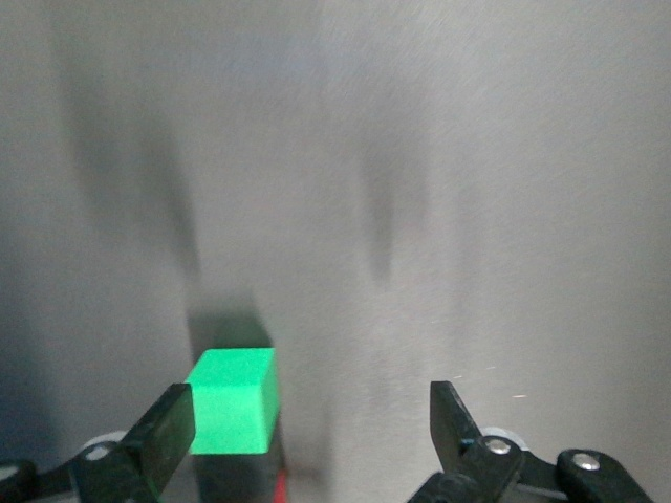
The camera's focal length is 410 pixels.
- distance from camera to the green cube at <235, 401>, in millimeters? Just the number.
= 170
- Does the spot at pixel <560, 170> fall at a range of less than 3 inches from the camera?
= no
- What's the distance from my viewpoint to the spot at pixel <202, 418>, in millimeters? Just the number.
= 170
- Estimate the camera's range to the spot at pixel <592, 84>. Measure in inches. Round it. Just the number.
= 7
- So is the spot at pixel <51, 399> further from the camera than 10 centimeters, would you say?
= yes
